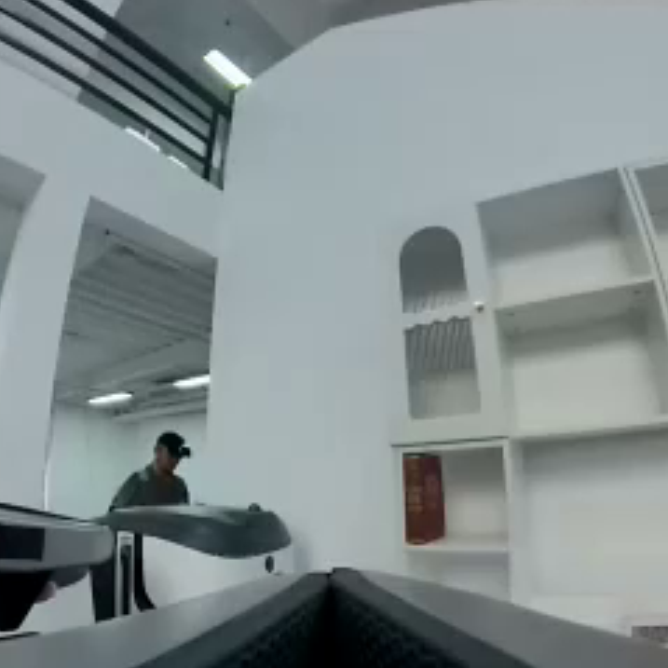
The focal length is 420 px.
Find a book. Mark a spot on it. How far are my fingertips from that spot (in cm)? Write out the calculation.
Where the fingertips would meet: pixel (309, 564), depth: about 10.7 cm
Book: pixel (426, 496), depth: about 102.4 cm
Forward = object depth - fingertip depth = 102.4 - 10.7 = 91.7 cm
Right of the fingertips: about 23.3 cm
Down from the fingertips: about 27.6 cm
Distance = sqrt(forward^2 + right^2 + down^2) = sqrt(91.7^2 + 23.3^2 + 27.6^2) = 98.6 cm
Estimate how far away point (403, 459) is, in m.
1.05
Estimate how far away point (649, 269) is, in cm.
84.0
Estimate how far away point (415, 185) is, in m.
1.56
